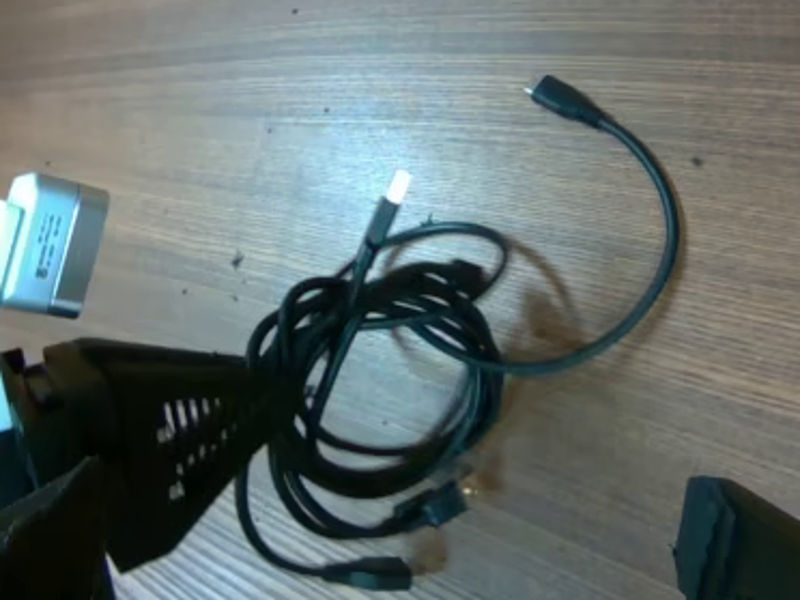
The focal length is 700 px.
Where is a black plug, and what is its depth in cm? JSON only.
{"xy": [553, 93], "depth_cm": 36.2}
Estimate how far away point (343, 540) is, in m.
0.377
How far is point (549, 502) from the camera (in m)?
0.325
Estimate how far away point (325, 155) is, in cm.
43.9
